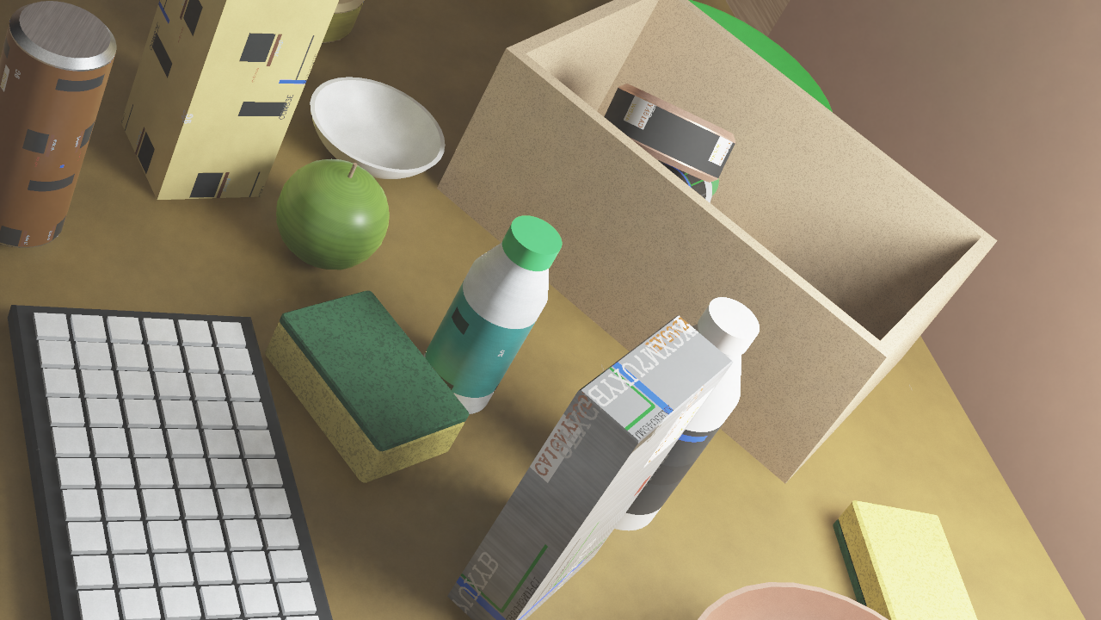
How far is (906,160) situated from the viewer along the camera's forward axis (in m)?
1.385

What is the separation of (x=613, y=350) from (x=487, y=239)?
112mm

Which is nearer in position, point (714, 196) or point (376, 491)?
point (376, 491)

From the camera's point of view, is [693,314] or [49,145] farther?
[693,314]

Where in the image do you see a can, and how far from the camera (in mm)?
[671, 133], 1008 mm

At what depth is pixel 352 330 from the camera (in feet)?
2.919

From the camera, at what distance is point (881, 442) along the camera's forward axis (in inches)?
42.40

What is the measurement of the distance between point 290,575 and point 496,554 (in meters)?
0.102

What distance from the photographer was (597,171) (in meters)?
0.993

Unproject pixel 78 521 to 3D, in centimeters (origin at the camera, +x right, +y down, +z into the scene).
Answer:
(-22.2, 9.9, 75.2)

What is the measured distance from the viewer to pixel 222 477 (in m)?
0.802

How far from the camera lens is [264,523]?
0.793m

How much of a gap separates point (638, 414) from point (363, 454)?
185 mm

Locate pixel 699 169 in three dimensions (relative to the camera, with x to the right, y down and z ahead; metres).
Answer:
(0.095, -0.090, 1.019)

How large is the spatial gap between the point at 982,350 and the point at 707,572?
0.464 meters

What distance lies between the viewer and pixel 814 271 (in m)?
1.159

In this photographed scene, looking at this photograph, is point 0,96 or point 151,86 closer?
point 0,96

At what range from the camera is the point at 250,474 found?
81.1 cm
